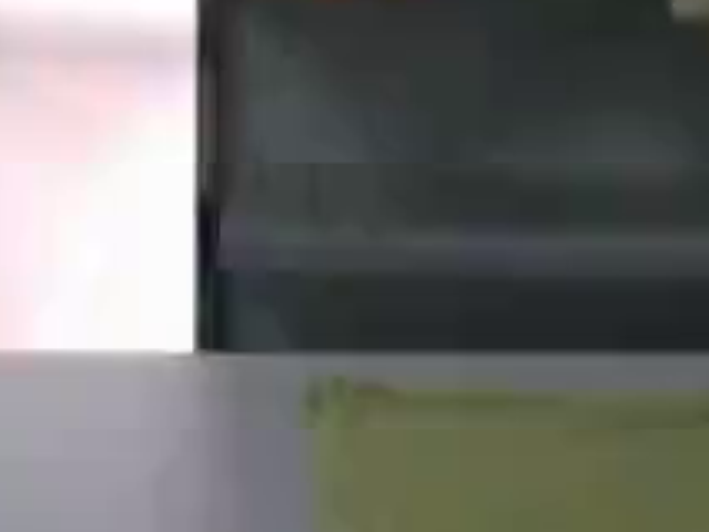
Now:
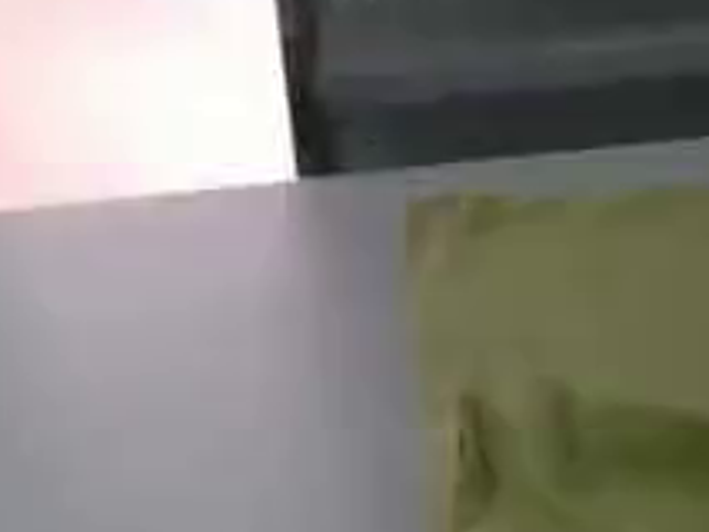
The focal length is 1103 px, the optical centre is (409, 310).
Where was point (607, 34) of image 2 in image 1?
[478, 233]
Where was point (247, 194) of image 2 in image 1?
[171, 361]
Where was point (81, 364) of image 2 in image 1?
[43, 494]
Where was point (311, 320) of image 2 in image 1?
[223, 477]
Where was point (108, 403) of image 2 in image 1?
[67, 528]
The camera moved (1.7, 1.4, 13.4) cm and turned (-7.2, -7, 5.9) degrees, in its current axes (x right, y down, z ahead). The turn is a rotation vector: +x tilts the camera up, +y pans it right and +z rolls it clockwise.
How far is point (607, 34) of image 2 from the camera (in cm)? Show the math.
In image 1: (478, 233)
Lens distortion: small
Without the rotation = (478, 233) rotated by (7.2, 7, -5.9) degrees = (601, 76)
Disparity in y = 76 - 34 = 42 px
Pixels from centre = 76 - 310 = -234 px
Depth = (focal length × move down - pixels from centre × move ahead) / disparity = (1103 × 1.4 - (-234) × 13.4) / 42 = (1544.2 - (-3135.6)) / 42 = 4679.8 / 42 = 111.4 cm
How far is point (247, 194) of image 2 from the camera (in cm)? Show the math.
In image 1: (171, 361)
Lens distortion: small
Without the rotation = (171, 361) rotated by (7.2, 7, -5.9) degrees = (308, 240)
Disparity in x = 308 - 247 = 61 px
Pixels from centre = 308 - 409 = -101 px
Depth = (focal length × move right - pixels from centre × move ahead) / disparity = (1103 × 1.7 - (-101) × 13.4) / 61 = (1875.1 - (-1353.4)) / 61 = 3228.5 / 61 = 52.9 cm
